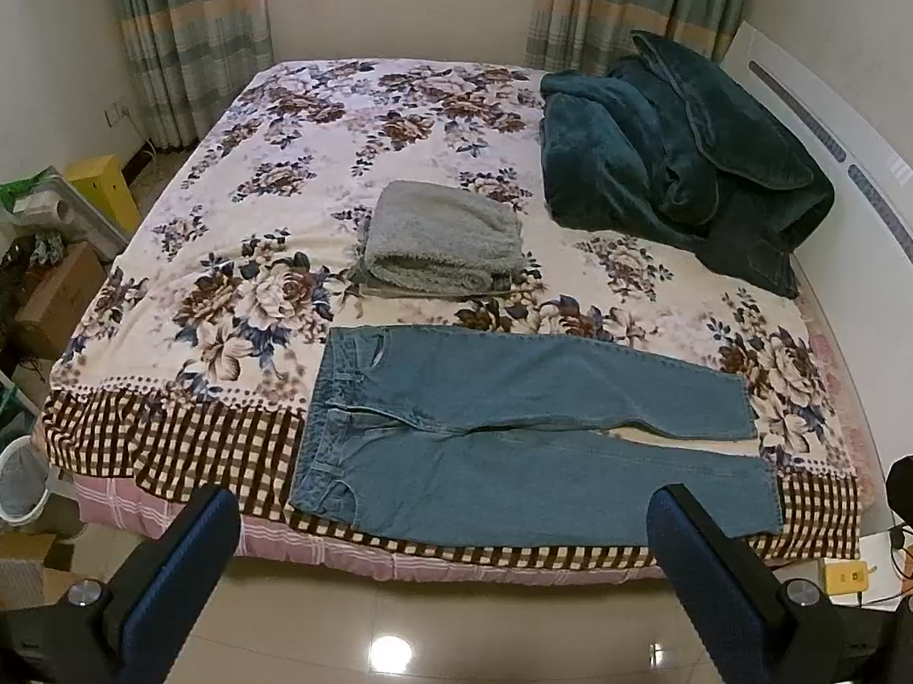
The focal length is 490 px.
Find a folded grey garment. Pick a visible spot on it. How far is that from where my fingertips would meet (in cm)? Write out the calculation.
Where the fingertips would meet: pixel (443, 469), depth ≈ 13.1 cm
Folded grey garment: pixel (443, 240), depth ≈ 96.9 cm
Forward = object depth - fingertip depth = 96.9 - 13.1 = 83.8 cm
Right of the fingertips ≈ -0.3 cm
Down from the fingertips ≈ -23.9 cm
Straight-line distance = √(forward² + right² + down²) = √(83.8² + (-0.3)² + (-23.9)²) = 87.1 cm
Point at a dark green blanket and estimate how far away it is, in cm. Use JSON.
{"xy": [672, 167], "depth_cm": 107.4}
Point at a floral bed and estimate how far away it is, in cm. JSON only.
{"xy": [245, 296], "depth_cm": 98.7}
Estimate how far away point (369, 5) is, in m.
1.77
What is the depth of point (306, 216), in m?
1.15
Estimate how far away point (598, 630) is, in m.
1.02
